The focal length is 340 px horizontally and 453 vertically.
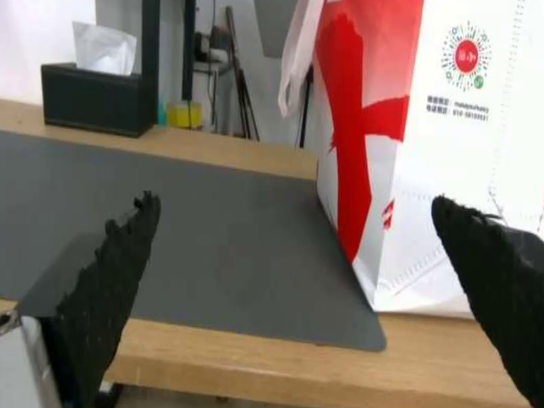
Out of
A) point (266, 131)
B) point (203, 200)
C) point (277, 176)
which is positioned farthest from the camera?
point (266, 131)

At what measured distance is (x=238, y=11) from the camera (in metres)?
2.859

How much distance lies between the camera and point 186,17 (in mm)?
1411

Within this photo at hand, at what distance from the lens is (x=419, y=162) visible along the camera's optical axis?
1.075ft

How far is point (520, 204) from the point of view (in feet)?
1.115

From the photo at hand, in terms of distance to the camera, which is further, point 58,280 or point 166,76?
point 166,76

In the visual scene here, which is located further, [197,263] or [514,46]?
[197,263]

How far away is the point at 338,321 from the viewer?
14.17 inches

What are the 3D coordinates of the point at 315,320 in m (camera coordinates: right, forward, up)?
(0.046, 0.355, -0.093)

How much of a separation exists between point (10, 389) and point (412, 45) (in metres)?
0.326

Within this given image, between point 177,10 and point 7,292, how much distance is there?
1.288m

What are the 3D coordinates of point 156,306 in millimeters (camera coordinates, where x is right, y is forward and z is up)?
(-117, 335, -78)

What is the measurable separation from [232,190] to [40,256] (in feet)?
0.974

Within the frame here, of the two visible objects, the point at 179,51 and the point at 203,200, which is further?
the point at 179,51

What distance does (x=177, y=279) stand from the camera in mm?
373

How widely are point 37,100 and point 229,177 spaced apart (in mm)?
609

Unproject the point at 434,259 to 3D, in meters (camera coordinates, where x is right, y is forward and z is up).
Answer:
(0.172, 0.352, -0.044)

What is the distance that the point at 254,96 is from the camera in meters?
3.054

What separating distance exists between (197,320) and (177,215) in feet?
0.598

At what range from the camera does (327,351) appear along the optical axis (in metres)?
0.325

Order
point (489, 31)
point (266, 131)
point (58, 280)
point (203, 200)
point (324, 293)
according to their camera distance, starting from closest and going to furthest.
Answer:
point (58, 280), point (489, 31), point (324, 293), point (203, 200), point (266, 131)

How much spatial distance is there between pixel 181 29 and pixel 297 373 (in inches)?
55.70

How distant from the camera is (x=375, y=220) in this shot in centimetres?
35.1
